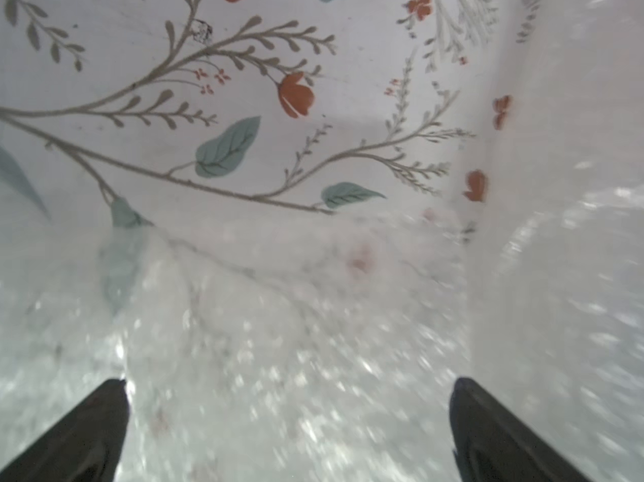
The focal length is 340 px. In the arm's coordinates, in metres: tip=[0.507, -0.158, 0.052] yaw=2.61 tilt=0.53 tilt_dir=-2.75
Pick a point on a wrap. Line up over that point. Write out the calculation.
Wrap: at (256, 403)
Going straight down, the gripper lands at: (260, 328)
Error right in the picture ≈ -0.002 m
Error up in the picture ≈ -0.029 m
Picture right, in the arm's axes = (cos(yaw), sin(yaw)) = (cos(2.61), sin(2.61)) = (-0.862, 0.507)
Picture up, in the arm's axes = (-sin(yaw), cos(yaw)) = (-0.507, -0.862)
Move = error right × picture right + error up × picture up = -0.002 × (-0.862, 0.507) + (-0.029) × (-0.507, -0.862) = (0.016, 0.024) m
New position = tip + move = (0.507, -0.158) + (0.016, 0.024) = (0.523, -0.134) m
Distance to move = √(0.016² + 0.024²) = 0.029 m
Lined up before moving (within 0.02 m)? 0.029 ≥ 0.02, so no
